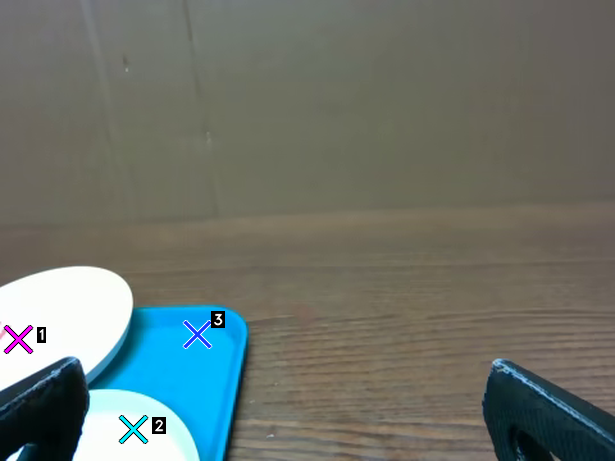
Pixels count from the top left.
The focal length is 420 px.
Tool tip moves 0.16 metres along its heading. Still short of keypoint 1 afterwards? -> yes
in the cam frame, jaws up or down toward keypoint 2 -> down
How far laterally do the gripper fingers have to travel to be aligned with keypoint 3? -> left: 0.082 metres
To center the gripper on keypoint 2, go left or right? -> left
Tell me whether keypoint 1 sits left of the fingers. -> yes
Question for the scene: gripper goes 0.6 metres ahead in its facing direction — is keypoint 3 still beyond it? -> no
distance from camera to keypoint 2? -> around 0.294 metres
